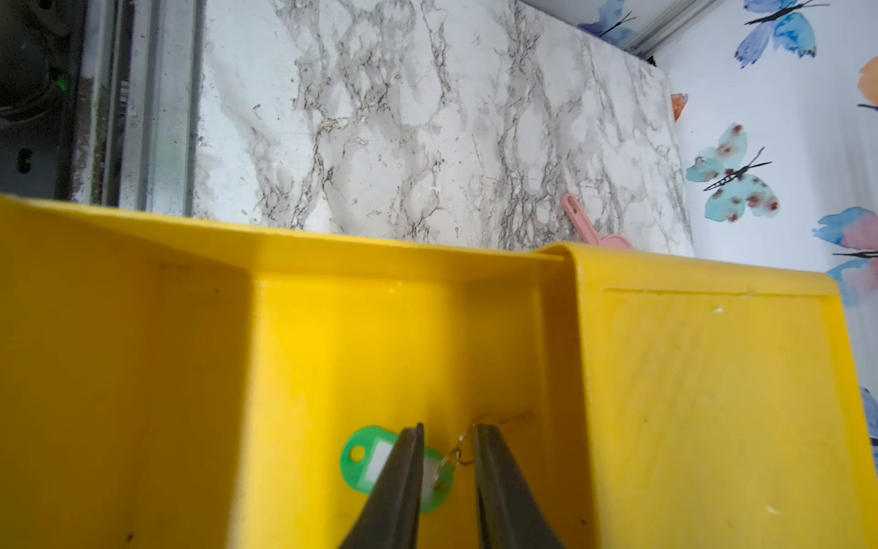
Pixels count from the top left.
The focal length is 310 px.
The along-axis distance from the fingertips to the yellow case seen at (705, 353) works out to 2.7cm.
The along-axis distance from the fingertips to the green tag works out to 2.6cm.
The left-right offset of the green tag with respect to the end effector is 3.2cm left.
